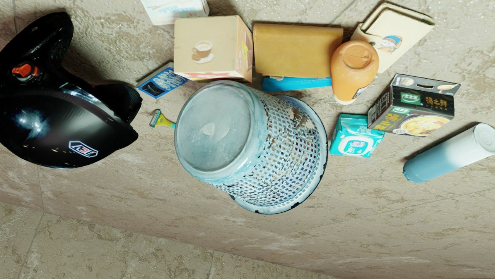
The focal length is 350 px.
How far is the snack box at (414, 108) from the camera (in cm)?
63.8
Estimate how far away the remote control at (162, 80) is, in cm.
68.7
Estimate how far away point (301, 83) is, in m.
0.614
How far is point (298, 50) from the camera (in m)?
0.543
